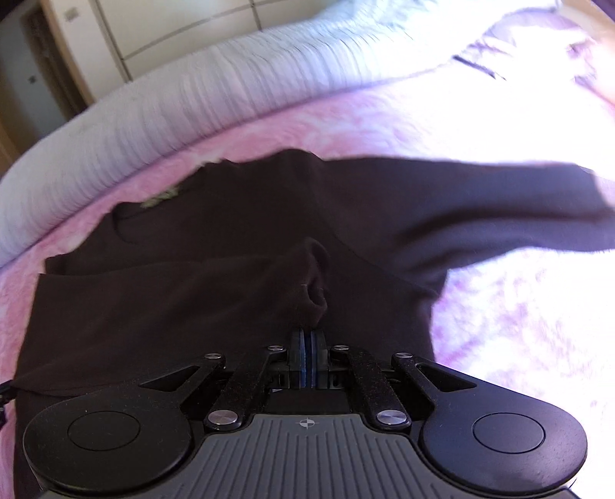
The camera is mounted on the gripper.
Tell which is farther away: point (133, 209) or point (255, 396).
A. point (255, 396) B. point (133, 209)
B.
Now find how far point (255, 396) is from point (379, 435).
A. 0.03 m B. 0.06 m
A.
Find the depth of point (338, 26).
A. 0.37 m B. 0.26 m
A.
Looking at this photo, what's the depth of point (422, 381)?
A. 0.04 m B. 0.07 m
B.
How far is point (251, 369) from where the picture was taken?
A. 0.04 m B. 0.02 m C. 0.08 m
C.
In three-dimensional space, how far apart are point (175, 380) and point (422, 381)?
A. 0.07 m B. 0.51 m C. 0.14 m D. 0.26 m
A.
